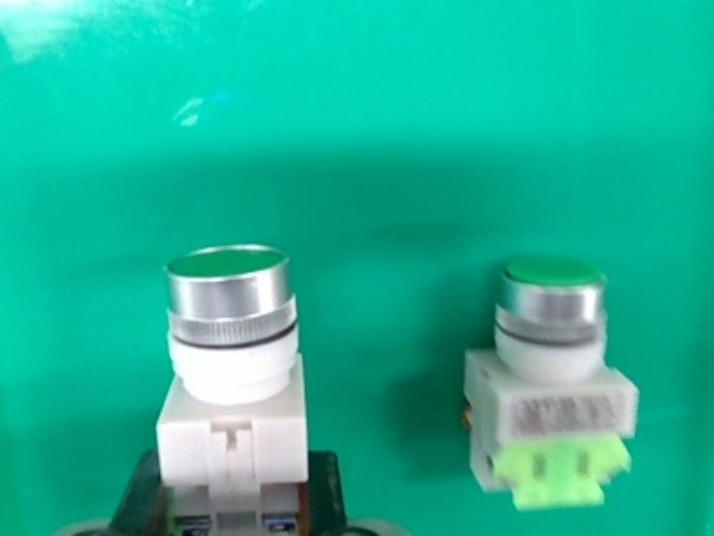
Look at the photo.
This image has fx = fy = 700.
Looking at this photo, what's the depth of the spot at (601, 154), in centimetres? 20.1 centimetres
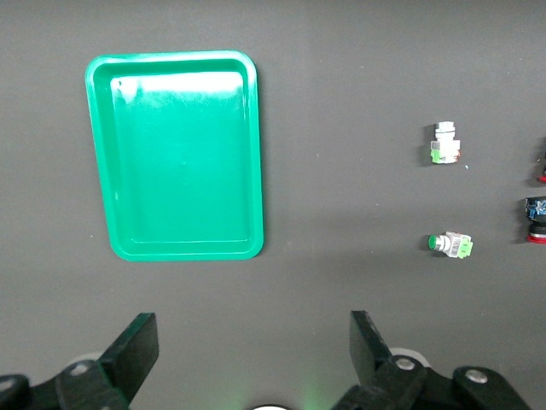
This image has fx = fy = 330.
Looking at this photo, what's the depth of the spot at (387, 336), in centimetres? 62.4 centimetres
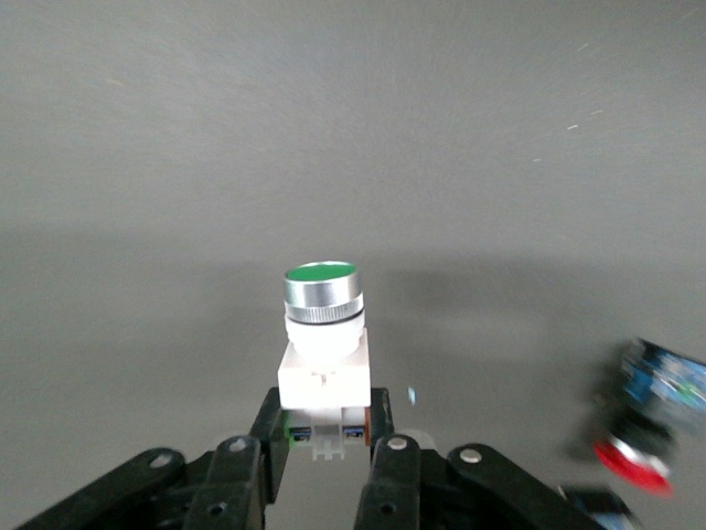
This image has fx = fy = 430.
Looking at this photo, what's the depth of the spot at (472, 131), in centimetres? 22.8 centimetres
